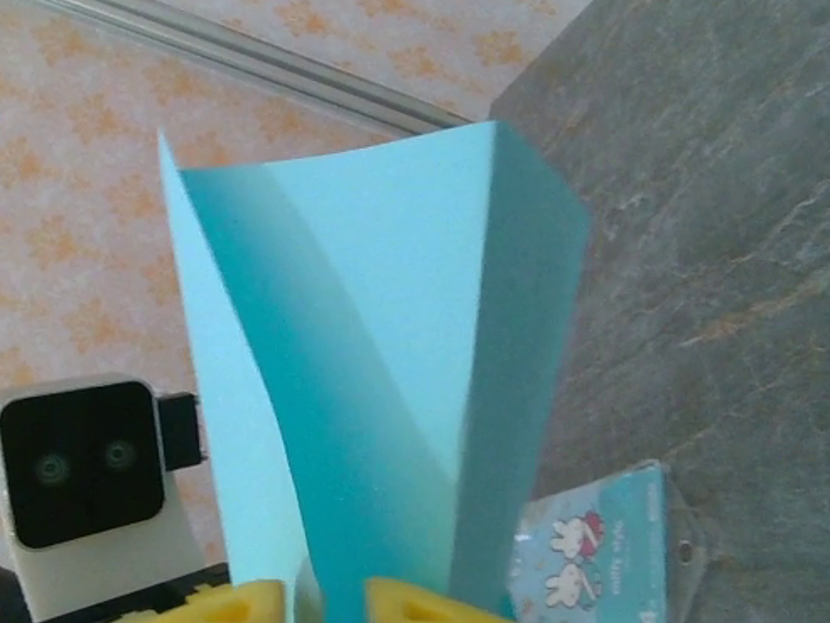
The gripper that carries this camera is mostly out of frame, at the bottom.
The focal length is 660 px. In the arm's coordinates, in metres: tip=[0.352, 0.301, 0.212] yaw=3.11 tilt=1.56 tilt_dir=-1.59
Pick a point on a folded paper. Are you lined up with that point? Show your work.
Folded paper: pixel (370, 350)
Where the gripper would land, going straight down: right of the picture
Offset right in the picture ≈ 0.025 m, after correcting for the viewing angle (in raw pixels, the point is left of the landing spot)
Offset up in the picture ≈ 0.034 m
Picture right, in the arm's axes = (cos(yaw), sin(yaw)) = (cos(3.11), sin(3.11)) = (-1.000, 0.032)
Picture up, in the arm's axes = (-sin(yaw), cos(yaw)) = (-0.032, -1.000)
Move = offset right · picture right + offset up · picture up = 0.025 · (-1.000, 0.032) + 0.034 · (-0.032, -1.000) = (-0.026, -0.033) m
Target = tip + move = (0.352, 0.301) + (-0.026, -0.033) = (0.326, 0.268) m
Distance to move = √((-0.026)² + (-0.033)²) = 0.042 m
Lined up (within 0.02 m)? 0.042 ≥ 0.02, so no
